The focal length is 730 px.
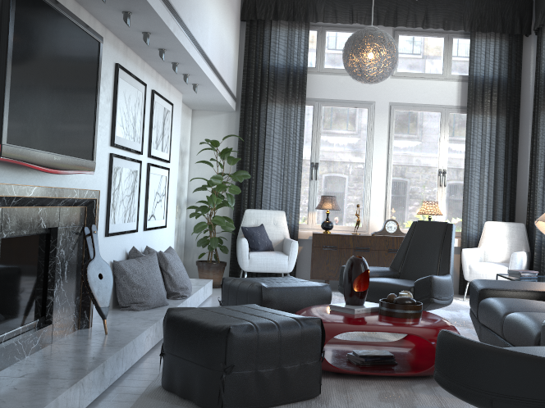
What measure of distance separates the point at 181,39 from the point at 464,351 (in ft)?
9.55

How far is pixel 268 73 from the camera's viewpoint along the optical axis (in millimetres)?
7965

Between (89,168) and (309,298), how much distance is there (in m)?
1.74

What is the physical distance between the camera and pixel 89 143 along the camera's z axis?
379 cm

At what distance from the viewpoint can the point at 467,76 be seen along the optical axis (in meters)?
7.94

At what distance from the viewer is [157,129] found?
230 inches

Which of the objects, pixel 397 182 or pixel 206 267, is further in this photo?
pixel 397 182

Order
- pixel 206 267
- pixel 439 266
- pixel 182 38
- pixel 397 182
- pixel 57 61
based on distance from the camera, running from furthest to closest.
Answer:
1. pixel 397 182
2. pixel 206 267
3. pixel 439 266
4. pixel 182 38
5. pixel 57 61

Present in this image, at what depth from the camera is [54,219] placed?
3591mm

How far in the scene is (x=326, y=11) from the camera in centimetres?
786

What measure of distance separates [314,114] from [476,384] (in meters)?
5.74

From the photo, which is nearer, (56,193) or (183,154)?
(56,193)

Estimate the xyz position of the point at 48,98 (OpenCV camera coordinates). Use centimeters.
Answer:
(-96, -45, 319)

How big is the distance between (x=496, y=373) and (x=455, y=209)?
5.67 metres

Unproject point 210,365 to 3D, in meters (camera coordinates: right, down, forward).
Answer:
(-0.26, 0.68, 3.12)

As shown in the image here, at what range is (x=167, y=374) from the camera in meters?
3.39

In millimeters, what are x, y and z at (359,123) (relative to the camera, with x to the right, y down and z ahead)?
(965, -900, 8033)

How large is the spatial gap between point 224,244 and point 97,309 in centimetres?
417

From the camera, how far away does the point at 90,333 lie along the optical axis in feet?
13.1

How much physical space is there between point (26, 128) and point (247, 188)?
4999 mm

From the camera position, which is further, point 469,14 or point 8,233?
point 469,14

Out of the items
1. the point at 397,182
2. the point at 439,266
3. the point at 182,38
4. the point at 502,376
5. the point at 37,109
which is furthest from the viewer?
the point at 397,182

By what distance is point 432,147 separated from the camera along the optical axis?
26.2 feet
